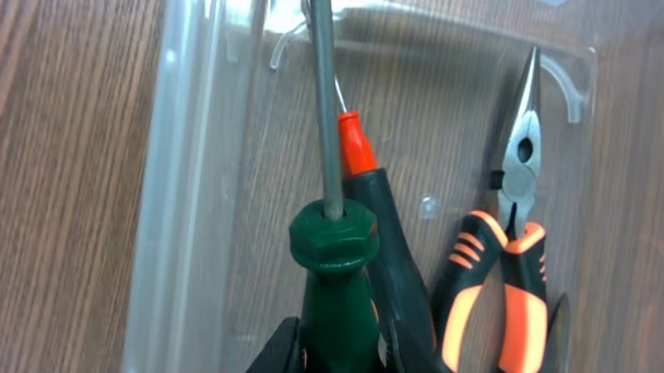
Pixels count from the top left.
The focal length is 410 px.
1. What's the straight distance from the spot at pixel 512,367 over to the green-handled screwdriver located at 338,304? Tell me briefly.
approx 13.8cm
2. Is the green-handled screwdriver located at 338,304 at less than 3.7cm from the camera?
No.
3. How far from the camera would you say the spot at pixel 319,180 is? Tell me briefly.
Roughly 16.8cm.
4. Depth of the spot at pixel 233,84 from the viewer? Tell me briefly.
That's 16.0cm.
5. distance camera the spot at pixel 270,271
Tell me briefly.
Estimated at 16.4cm.
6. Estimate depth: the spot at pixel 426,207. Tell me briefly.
It's about 17.8cm away.
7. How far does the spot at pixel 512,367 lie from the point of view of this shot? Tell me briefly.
Roughly 17.7cm from the viewpoint.
